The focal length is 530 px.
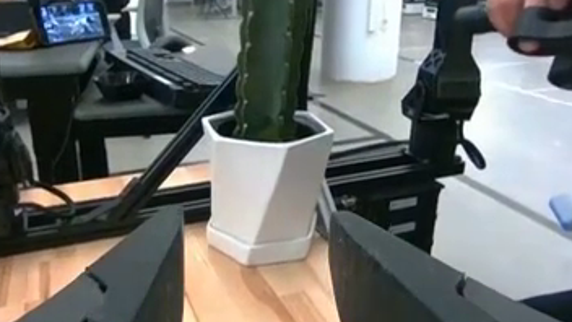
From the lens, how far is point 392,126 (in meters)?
3.395

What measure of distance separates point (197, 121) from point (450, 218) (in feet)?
6.566

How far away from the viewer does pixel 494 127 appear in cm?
355.1

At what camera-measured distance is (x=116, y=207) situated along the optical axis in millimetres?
611

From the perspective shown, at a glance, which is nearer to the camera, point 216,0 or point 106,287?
point 106,287

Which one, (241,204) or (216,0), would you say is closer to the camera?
(241,204)

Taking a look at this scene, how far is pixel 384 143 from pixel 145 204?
399mm

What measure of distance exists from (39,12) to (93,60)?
0.445 feet

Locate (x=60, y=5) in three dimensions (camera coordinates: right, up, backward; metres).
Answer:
(-0.454, 0.313, -0.999)

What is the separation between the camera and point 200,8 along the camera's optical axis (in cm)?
449.8

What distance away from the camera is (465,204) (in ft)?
8.328

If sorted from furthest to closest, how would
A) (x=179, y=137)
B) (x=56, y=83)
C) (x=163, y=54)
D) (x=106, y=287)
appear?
(x=163, y=54) > (x=56, y=83) > (x=179, y=137) > (x=106, y=287)

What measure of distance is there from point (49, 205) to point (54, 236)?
8.2 centimetres

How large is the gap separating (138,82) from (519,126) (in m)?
3.168

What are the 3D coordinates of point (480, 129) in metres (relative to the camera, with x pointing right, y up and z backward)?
(1.208, 0.205, -3.512)

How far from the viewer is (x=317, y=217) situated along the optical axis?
635mm

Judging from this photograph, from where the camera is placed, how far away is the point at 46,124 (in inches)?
34.38

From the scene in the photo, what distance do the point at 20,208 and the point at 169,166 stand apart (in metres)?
0.187

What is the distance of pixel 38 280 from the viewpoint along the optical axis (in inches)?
20.56

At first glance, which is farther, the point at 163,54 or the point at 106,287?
the point at 163,54

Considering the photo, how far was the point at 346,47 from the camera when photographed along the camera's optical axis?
412.7cm

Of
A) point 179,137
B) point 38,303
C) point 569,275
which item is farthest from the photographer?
point 569,275

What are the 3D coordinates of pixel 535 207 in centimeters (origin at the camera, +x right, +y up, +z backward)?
(109.9, -20.3, -252.5)
